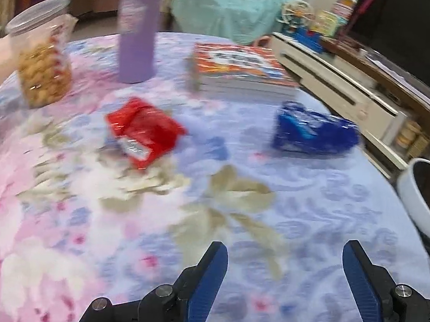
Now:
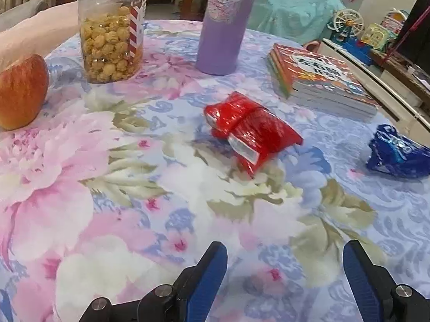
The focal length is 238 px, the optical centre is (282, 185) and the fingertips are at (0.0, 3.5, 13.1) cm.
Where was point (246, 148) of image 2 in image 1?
[137, 146]
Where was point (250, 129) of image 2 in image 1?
[138, 129]
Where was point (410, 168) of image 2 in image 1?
[324, 142]
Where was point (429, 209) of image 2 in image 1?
[352, 184]
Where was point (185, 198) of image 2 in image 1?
[85, 199]
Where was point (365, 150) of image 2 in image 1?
[275, 132]
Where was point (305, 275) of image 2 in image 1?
[183, 261]
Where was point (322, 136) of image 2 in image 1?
[228, 124]
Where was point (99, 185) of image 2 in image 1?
[27, 196]
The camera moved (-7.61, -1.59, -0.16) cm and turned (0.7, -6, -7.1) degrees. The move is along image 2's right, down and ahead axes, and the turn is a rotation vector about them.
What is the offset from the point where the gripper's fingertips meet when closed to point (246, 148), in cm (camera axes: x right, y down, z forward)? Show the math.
Match in image 1: (137, 146)
Lens distortion: too large to triangulate
Depth by eye ≈ 19.7 cm
Right of the camera = (x - centre x) * depth / focal length = (246 - 282) * 19.7 / 238 = -3.0 cm
Down from the camera = (y - centre y) * depth / focal length = (148 - 185) * 19.7 / 238 = -3.1 cm
Offset = (right, down, depth) - fingertips = (-3.0, -3.1, 19.7) - (0.0, 3.5, 13.1) = (-3.0, -6.6, 6.6) cm
Would the fingertips close on that exact spot? no
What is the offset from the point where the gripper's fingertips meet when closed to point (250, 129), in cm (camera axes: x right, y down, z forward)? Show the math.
Match in image 1: (138, 129)
Lens distortion: too large to triangulate
Depth by eye ≈ 19.8 cm
Right of the camera = (x - centre x) * depth / focal length = (250 - 282) * 19.8 / 238 = -2.7 cm
Down from the camera = (y - centre y) * depth / focal length = (129 - 185) * 19.8 / 238 = -4.7 cm
Offset = (right, down, depth) - fingertips = (-2.7, -4.7, 19.8) - (0.0, 3.5, 13.1) = (-2.7, -8.2, 6.7) cm
Would the fingertips close on that exact spot? no
